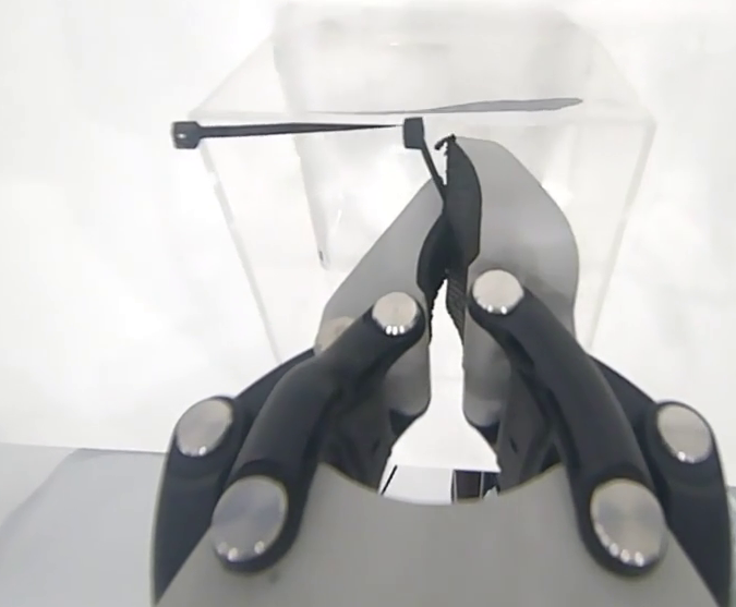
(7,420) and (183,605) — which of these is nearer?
(183,605)

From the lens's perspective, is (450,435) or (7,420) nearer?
(450,435)

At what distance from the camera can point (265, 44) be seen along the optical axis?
0.121m

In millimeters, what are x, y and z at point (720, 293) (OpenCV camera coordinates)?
(134, -3, 168)

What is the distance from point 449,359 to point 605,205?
3.94 inches

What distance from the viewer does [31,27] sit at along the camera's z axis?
0.129m

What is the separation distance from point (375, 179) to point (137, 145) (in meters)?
0.073

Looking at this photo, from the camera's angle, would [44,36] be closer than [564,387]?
No

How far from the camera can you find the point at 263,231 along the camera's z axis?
0.576ft

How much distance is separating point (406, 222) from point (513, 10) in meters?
0.058

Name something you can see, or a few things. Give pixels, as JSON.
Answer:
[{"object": "clear box", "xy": [264, 222]}, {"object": "black zip tie", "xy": [296, 128]}]

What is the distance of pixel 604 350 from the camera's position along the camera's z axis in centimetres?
20.2

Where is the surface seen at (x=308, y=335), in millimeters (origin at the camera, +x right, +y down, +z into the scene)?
(-21, 10, 219)

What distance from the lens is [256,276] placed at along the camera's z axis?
195 mm

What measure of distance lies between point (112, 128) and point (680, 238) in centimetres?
18.4

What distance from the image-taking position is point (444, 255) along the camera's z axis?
0.113m

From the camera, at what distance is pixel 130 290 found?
0.694 ft

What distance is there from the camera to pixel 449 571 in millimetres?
62
